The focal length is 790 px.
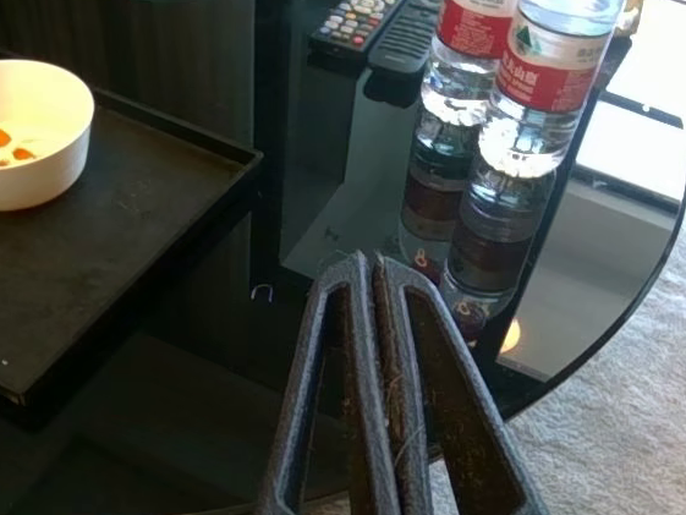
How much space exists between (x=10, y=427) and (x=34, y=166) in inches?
6.37

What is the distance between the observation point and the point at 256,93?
0.633m

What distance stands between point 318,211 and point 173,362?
157 millimetres

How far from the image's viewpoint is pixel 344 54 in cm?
67.2

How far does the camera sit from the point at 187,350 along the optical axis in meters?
0.445

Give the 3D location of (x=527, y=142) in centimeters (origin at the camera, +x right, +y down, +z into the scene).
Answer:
(12.7, -7.8, 55.5)

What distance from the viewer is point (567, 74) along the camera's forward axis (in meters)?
0.514

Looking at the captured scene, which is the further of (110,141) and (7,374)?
(110,141)

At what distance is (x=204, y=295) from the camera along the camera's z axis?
0.477 m

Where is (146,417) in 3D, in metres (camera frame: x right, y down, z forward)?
(-0.105, 0.086, 0.412)

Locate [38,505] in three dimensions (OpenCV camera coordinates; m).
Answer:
(-0.148, 0.121, 0.370)

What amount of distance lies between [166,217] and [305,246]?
0.302 feet

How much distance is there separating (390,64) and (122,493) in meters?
0.415

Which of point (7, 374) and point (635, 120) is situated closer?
point (7, 374)

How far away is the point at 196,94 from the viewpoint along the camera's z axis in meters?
0.623

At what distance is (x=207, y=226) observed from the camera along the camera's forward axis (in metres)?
0.516

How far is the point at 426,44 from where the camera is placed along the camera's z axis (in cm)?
67.5

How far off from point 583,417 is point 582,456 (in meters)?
0.058

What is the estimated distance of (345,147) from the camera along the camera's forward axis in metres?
0.594

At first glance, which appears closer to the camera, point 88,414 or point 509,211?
point 88,414

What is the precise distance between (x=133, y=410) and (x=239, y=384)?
5.9 centimetres
